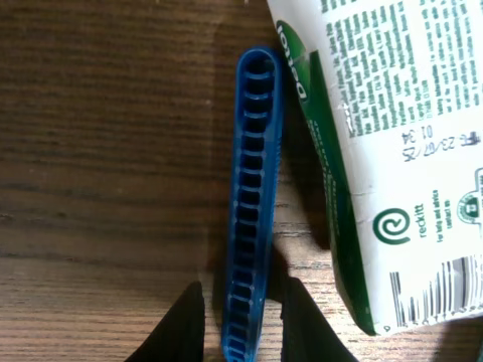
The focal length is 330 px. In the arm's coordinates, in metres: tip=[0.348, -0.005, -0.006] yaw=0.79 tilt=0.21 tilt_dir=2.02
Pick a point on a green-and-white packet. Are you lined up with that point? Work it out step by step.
Green-and-white packet: at (425, 73)
Where the gripper would land: (229, 299)
Gap right in the picture ≈ 0.031 m
Gap up in the picture ≈ 0.060 m
Picture right, in the arm's axes = (cos(yaw), sin(yaw)) = (cos(0.79), sin(0.79)) = (0.704, 0.710)
Picture up, in the arm's axes = (-sin(yaw), cos(yaw)) = (-0.710, 0.704)
Move = gap right · picture right + gap up · picture up = 0.031 · (0.704, 0.710) + 0.060 · (-0.710, 0.704) = (-0.021, 0.064) m
New position = tip + move = (0.348, -0.005) + (-0.021, 0.064) = (0.327, 0.059) m
Distance to move = √((-0.021)² + 0.064²) = 0.067 m
Lined up (within 0.02 m)? 0.067 ≥ 0.02, so no
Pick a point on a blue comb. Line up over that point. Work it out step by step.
Blue comb: at (259, 78)
Where the gripper would land: (229, 299)
Gap right in the picture ≈ 0.007 m
Gap up in the picture ≈ 0.061 m
Picture right, in the arm's axes = (cos(yaw), sin(yaw)) = (cos(0.79), sin(0.79)) = (0.704, 0.710)
Picture up, in the arm's axes = (-sin(yaw), cos(yaw)) = (-0.710, 0.704)
Move = gap right · picture right + gap up · picture up = 0.007 · (0.704, 0.710) + 0.061 · (-0.710, 0.704) = (-0.038, 0.048) m
New position = tip + move = (0.348, -0.005) + (-0.038, 0.048) = (0.310, 0.043) m
Distance to move = √((-0.038)² + 0.048²) = 0.061 m
Lined up before moving (within 0.02 m)? 0.061 ≥ 0.02, so no
